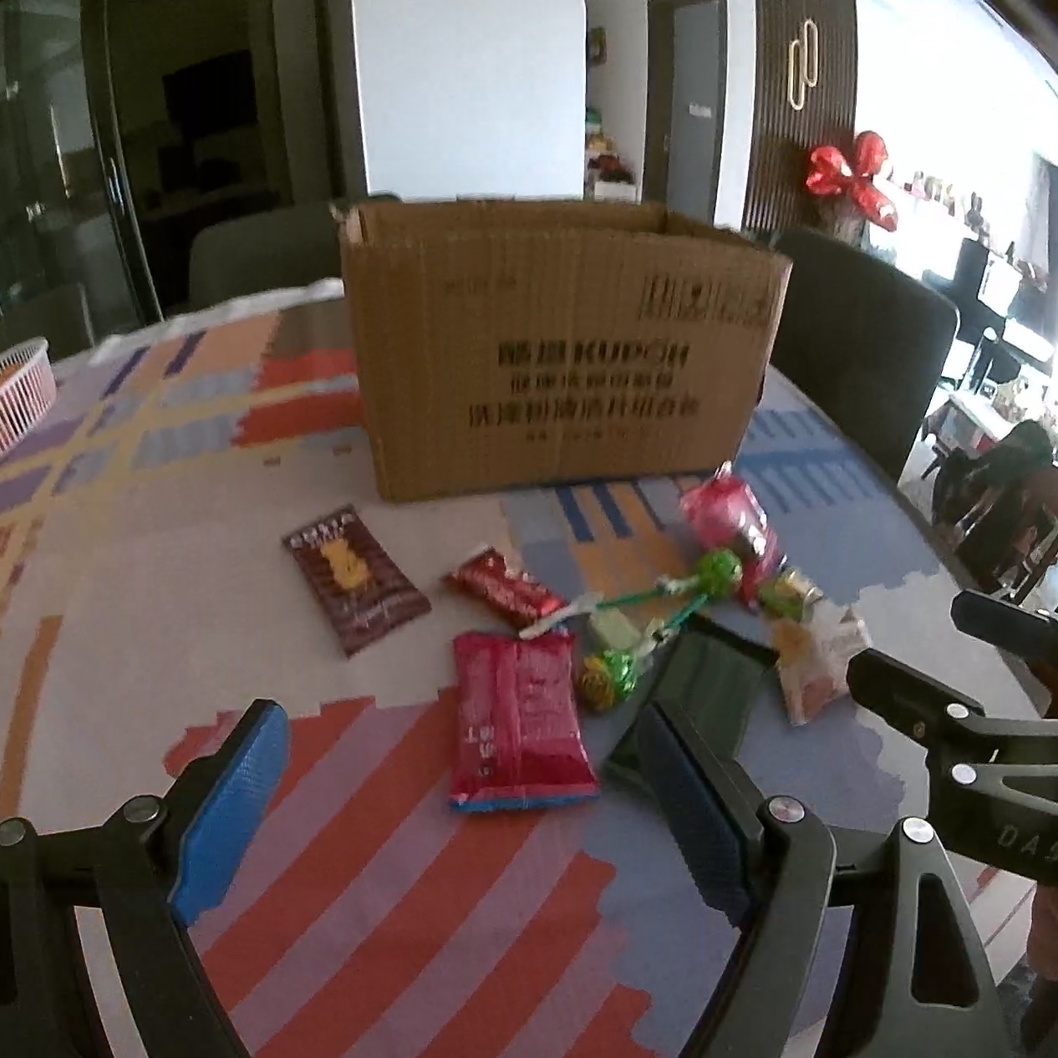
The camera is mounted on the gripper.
<question>If both sat the same distance from one lamp, which of the open cardboard box seen at <566, 352> or the red packet seen at <520, 732> would cast the larger shadow?</question>
<answer>the open cardboard box</answer>
<question>Which would be harder to squeeze onto a nearly full shelf, the open cardboard box seen at <566, 352> or the red packet seen at <520, 732>?</question>
<answer>the open cardboard box</answer>
<question>Pushing it away from the image centre, which direction does the dark green packet seen at <699, 694> go: left or right?</question>
<answer>right</answer>
<question>Horizontally in the camera view, the space between the red packet seen at <520, 732> and the brown packet seen at <357, 579> lies on which side of the red packet seen at <520, 732>, right or left?</question>
<answer>left</answer>
